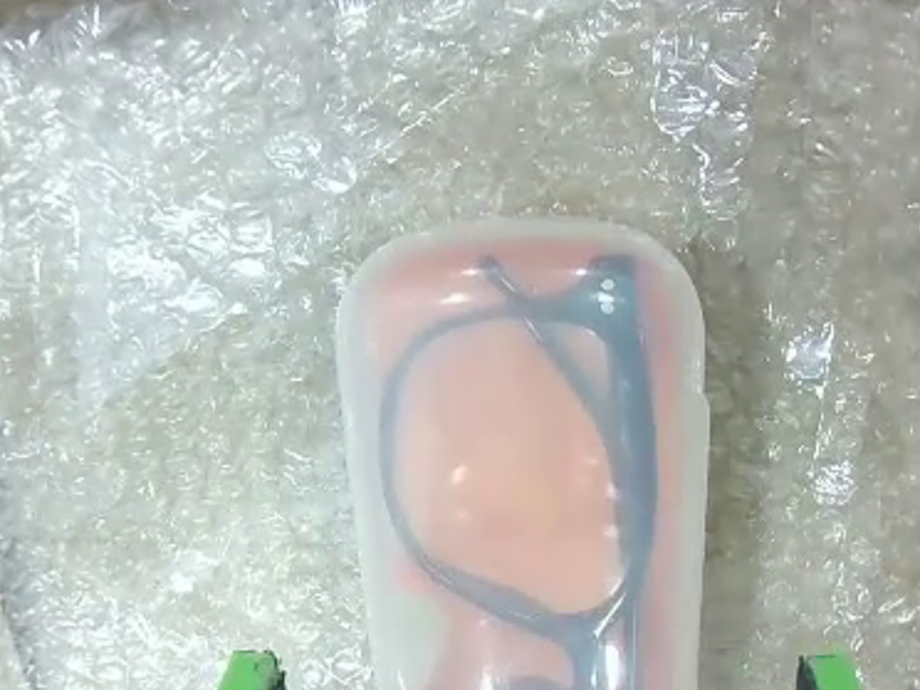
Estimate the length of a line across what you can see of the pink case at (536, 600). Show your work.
Actual size ≈ 6.6 cm
Edge pixels: (368, 611), (702, 591)
Size in the image = √((702 − 368)² + (611 − 591)²) = 335 px
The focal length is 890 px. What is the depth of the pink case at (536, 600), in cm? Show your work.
Distance from the camera = focal length × actual size ÷ size in the image = 890 × 6.6 ÷ 335 = 17.5 cm
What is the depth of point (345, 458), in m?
0.178
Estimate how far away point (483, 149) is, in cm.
15.8
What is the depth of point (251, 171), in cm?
16.1
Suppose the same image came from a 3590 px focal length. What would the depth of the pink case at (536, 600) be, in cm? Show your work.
Distance from the camera = focal length × actual size ÷ size in the image = 3590 × 6.6 ÷ 335 = 70.7 cm
